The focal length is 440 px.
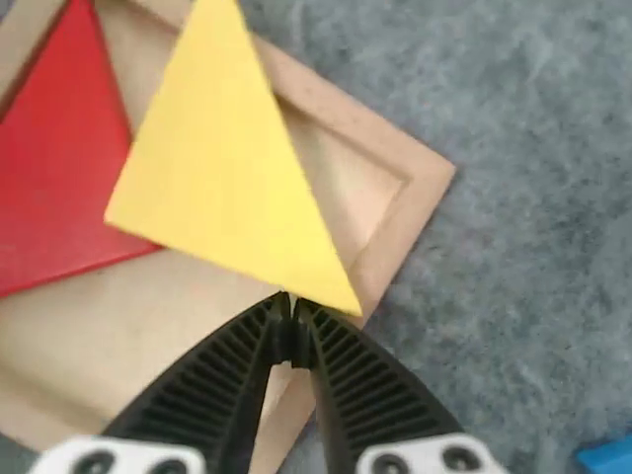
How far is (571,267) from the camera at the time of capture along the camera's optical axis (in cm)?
14.1

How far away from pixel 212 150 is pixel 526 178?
9.4cm

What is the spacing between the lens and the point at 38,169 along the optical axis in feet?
0.39

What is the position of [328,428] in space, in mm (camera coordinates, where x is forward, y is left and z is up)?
(89, -1, -38)

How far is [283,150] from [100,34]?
59 mm

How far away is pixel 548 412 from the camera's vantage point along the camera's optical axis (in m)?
0.14

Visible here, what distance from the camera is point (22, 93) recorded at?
11.8 centimetres

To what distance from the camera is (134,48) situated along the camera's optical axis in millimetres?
123

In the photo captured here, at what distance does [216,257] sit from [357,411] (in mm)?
57

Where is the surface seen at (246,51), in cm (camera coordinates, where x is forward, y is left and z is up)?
(11.8, 2.1, 4.9)

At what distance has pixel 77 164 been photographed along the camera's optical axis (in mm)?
120

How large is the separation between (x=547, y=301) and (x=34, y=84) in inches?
6.33

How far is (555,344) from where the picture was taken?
0.466 ft

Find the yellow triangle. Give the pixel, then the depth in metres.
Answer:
(222, 177), 0.120 metres

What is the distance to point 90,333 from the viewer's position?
0.13m

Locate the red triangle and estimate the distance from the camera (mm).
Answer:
(49, 188), 120 mm

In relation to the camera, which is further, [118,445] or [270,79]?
[270,79]

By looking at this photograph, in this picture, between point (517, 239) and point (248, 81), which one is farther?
point (517, 239)
